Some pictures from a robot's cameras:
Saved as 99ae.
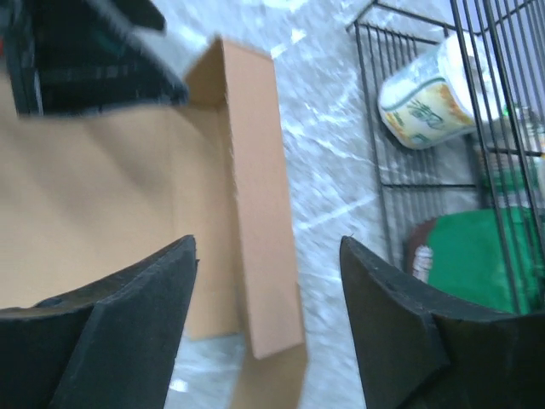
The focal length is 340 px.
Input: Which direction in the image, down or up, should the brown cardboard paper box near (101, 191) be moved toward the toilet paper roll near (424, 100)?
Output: up
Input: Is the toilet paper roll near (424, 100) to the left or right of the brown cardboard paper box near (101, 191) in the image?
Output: right
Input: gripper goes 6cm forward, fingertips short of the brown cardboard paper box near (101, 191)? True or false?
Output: True
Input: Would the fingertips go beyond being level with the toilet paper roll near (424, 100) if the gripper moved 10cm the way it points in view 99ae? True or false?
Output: False
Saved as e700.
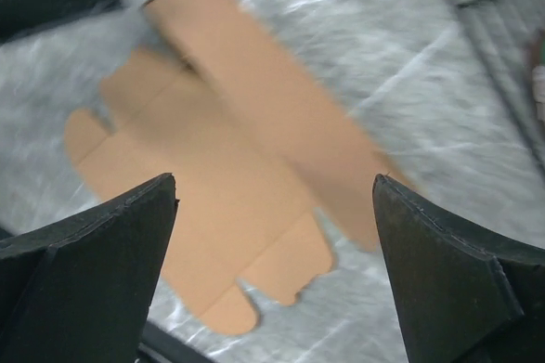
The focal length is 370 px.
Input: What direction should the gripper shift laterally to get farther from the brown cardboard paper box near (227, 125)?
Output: right
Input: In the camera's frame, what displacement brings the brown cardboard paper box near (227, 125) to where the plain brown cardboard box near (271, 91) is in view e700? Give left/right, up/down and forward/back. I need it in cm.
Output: right by 4.4, up by 1.8 and back by 9.9
